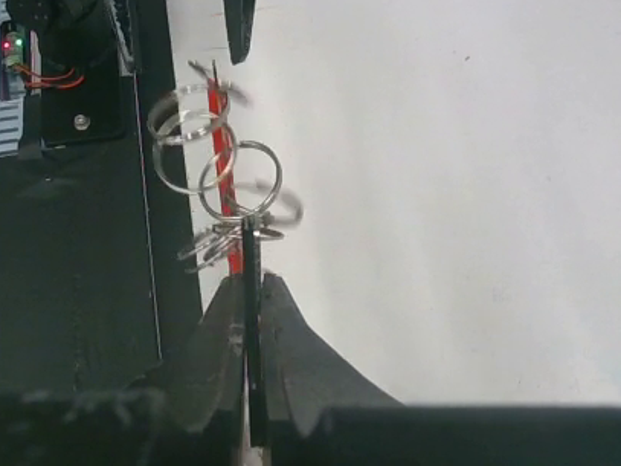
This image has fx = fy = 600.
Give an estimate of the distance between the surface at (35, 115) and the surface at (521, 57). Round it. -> 0.45 m
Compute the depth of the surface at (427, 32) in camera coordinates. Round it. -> 0.57 m
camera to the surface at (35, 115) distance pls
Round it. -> 0.49 m
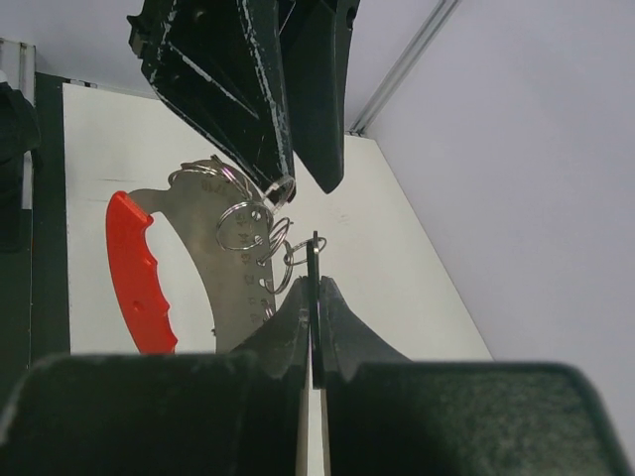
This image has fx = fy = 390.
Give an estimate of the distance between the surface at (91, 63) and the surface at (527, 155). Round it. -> 0.81 m
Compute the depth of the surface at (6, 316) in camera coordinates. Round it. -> 0.41 m
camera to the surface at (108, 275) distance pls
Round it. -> 0.49 m
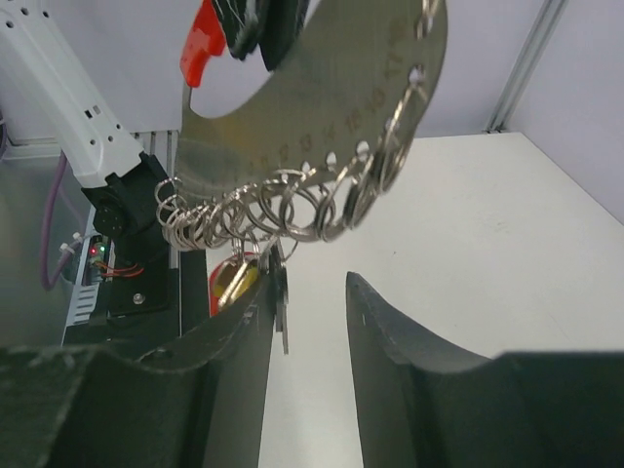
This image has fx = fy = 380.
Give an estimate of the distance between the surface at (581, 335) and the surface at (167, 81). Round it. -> 0.76 m
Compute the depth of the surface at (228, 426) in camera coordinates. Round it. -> 0.07 m
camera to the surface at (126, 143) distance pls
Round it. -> 0.40 m
